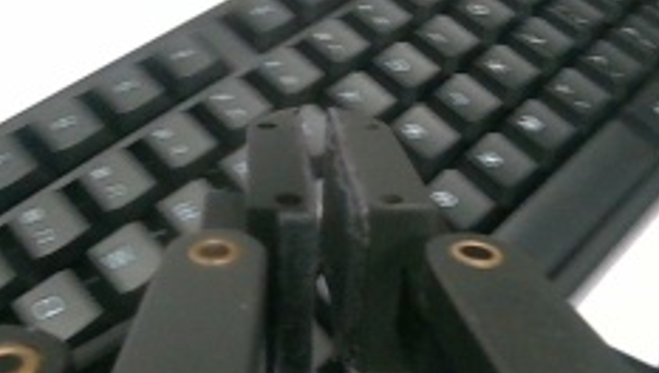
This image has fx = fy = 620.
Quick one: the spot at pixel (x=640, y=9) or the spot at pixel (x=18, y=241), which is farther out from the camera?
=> Of the spot at pixel (x=18, y=241) and the spot at pixel (x=640, y=9), the more remote from the camera is the spot at pixel (x=640, y=9).
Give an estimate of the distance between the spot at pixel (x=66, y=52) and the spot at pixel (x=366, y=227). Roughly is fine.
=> distance from the spot at pixel (x=66, y=52) to the spot at pixel (x=366, y=227) is roughly 0.15 m
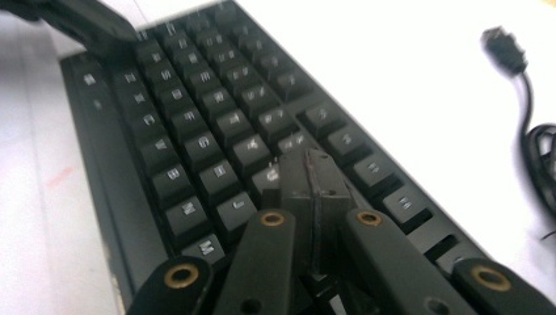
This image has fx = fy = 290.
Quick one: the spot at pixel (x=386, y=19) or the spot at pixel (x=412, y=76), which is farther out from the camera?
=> Of the spot at pixel (x=412, y=76) and the spot at pixel (x=386, y=19), the more remote from the camera is the spot at pixel (x=386, y=19).
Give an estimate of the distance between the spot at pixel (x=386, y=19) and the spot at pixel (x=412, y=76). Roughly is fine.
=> distance from the spot at pixel (x=386, y=19) to the spot at pixel (x=412, y=76) is roughly 0.07 m
